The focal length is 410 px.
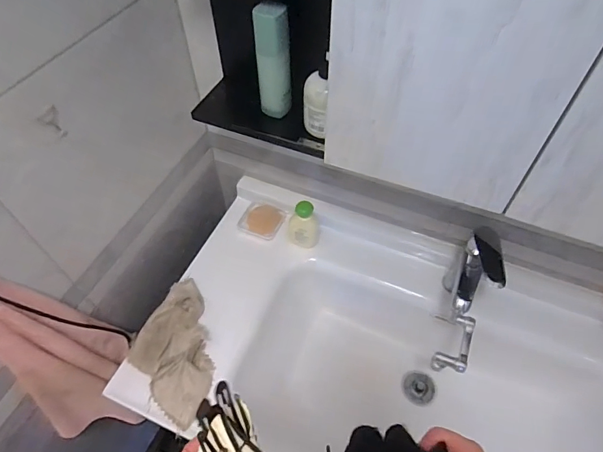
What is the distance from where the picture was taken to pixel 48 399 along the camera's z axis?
649 mm

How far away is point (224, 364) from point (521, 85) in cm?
61.7

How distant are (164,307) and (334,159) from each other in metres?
0.425

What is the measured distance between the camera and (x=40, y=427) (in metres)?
0.688

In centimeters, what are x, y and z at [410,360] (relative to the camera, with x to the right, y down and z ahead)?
(22.6, 28.1, 85.8)

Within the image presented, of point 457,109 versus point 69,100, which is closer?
point 457,109

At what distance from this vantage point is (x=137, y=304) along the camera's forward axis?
0.830 m

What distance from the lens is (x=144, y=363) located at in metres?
0.713

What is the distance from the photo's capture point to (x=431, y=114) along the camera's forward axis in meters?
0.468

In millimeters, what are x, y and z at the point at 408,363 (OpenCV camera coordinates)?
(223, 286, 857)

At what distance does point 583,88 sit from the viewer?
0.386 m

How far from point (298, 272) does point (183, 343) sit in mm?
262

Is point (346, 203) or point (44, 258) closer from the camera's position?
point (44, 258)

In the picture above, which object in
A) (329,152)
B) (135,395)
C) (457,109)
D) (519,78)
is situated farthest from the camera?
(135,395)

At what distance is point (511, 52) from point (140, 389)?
2.346 ft

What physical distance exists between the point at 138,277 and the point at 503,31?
720 millimetres

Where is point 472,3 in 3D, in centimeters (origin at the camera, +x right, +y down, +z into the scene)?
(15.3, -19.9, 36.7)

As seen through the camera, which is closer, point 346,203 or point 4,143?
point 4,143

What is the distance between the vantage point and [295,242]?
2.815ft

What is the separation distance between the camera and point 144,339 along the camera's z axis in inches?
28.89

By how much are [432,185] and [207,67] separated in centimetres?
48.0

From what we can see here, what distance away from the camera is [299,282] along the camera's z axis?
853 millimetres

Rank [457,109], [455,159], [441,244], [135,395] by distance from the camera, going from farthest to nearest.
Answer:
[441,244]
[135,395]
[455,159]
[457,109]
